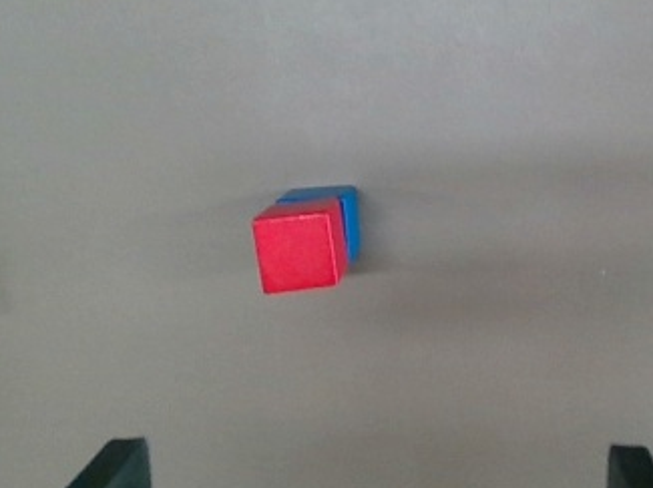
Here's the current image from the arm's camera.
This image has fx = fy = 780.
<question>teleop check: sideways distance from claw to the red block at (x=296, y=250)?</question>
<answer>7.4 centimeters to the left</answer>
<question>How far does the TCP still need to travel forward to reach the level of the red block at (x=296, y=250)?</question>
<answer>Approximately 32.1 centimeters</answer>
